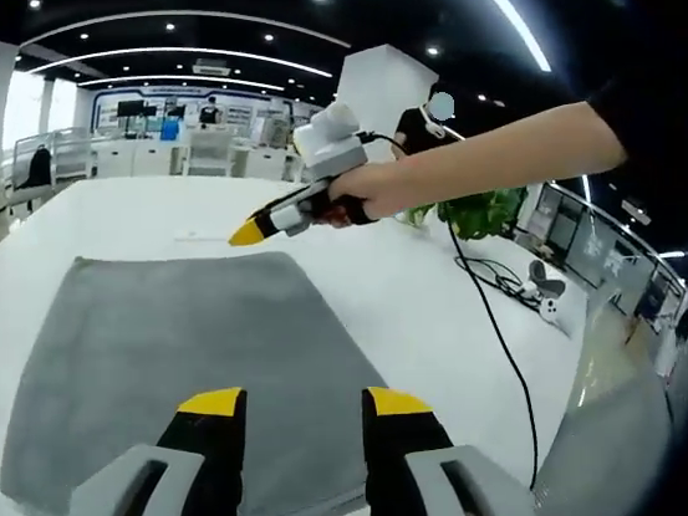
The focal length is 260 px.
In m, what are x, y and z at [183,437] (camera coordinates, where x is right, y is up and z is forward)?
(-0.050, -0.057, 0.058)

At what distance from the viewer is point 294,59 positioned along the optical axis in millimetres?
4097

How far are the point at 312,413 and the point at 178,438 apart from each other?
0.16 m

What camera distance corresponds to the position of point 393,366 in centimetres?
27.8

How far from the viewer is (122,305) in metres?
0.22

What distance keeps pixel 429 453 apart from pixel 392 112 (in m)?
3.58

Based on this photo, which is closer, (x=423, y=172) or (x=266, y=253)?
(x=423, y=172)

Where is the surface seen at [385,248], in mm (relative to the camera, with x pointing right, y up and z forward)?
(99, 24, 631)

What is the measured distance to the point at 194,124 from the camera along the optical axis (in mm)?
2538

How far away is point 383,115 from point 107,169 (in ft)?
10.50

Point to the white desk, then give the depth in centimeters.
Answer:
[427, 305], 42.9 centimeters

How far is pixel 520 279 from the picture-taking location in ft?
2.55

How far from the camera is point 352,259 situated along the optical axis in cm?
52.0

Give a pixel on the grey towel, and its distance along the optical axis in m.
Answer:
(178, 368), 0.189 m

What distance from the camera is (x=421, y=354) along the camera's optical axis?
30.9 cm

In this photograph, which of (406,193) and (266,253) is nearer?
(406,193)

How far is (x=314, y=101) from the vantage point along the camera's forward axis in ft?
18.46

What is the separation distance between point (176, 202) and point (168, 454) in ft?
2.23
